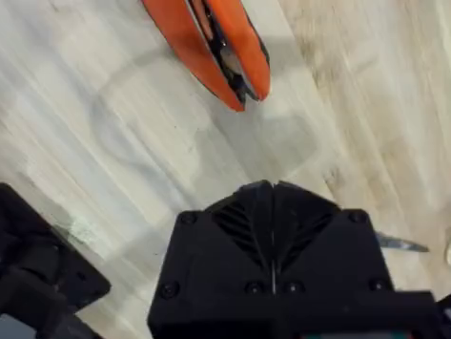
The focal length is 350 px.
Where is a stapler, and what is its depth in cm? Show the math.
Position in the image: (239, 74)
Edge pixels: (183, 63), (249, 19)
Span in pixels = √((249 − 183)² + (63 − 19)²) = 79 px
Physical span ≈ 7.8 cm
Depth = focal length × physical span ÷ span in pixels = 350 × 7.8 ÷ 79 = 34.6 cm
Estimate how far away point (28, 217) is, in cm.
42.1
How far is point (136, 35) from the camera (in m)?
0.381
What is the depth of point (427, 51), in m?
0.466
